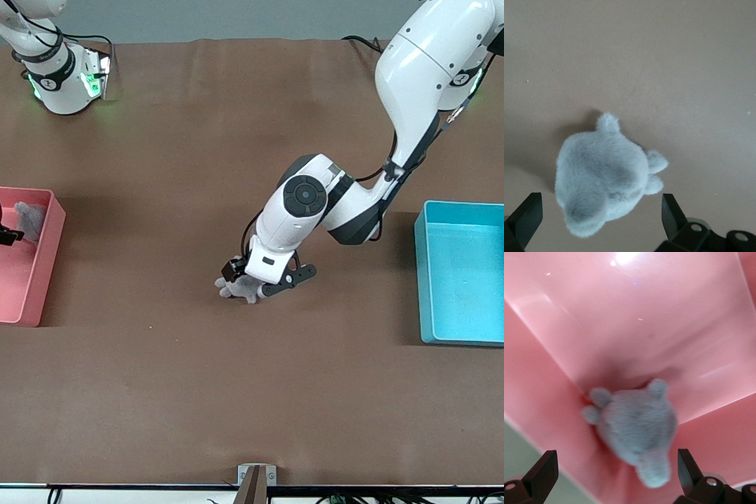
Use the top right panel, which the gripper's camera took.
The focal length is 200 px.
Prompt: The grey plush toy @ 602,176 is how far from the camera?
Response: 17.2 centimetres.

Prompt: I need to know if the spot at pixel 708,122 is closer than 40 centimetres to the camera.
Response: Yes.

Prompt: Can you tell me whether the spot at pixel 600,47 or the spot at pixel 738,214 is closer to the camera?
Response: The spot at pixel 600,47.

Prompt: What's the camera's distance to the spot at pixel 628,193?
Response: 17.8 centimetres.

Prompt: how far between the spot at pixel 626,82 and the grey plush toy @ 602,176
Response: 9.8 centimetres.

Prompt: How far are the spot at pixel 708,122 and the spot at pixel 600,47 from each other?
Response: 15.3 centimetres.

